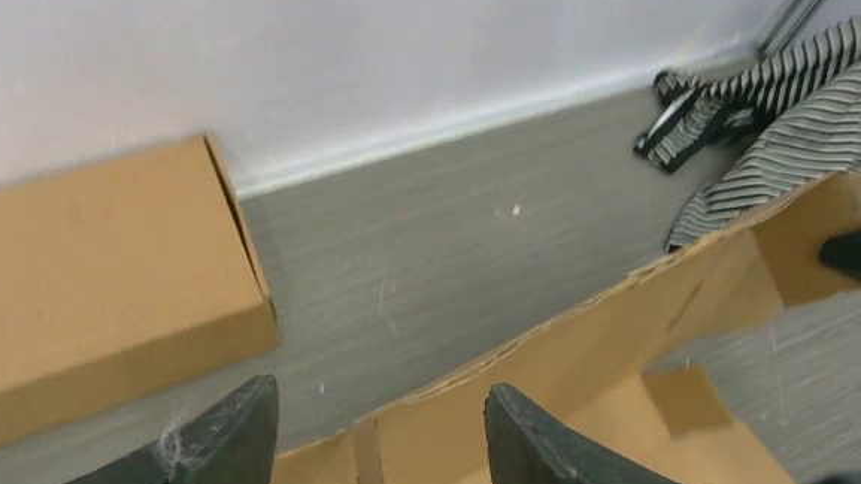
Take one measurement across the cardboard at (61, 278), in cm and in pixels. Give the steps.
True size: about 19.8 cm
Edge pixels: (30, 183), (105, 408)
Apparent size = sqrt((105 - 30)^2 + (408 - 183)^2) = 237 px
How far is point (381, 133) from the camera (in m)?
0.599
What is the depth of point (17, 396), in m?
0.406
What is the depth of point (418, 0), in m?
0.488
